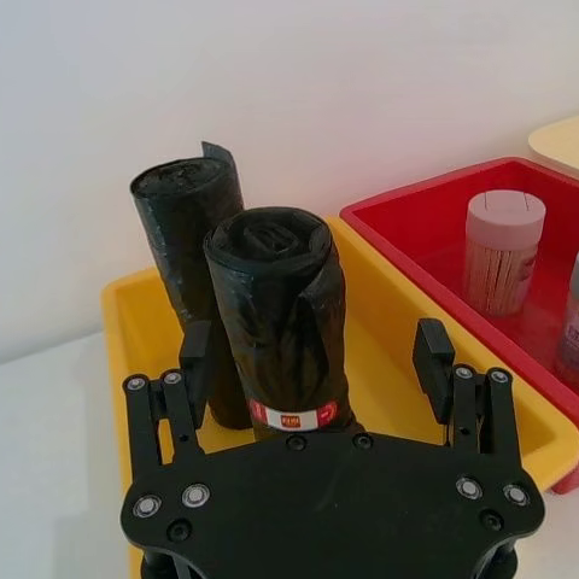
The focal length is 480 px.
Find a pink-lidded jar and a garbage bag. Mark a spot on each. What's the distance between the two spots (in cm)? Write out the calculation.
Pink-lidded jar: at (506, 220), depth ≈ 30.9 cm
Garbage bag: at (272, 256), depth ≈ 15.3 cm
Gap across the image ≈ 14.4 cm
Depth gap = 30.9 − 15.3 = 15.6 cm
Straight-line distance = √(gap across the image² + depth gap²) = √(14.4² + 15.6²) = 21.2 cm
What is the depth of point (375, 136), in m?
0.427
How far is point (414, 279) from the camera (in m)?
0.290
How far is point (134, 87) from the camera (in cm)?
33.2
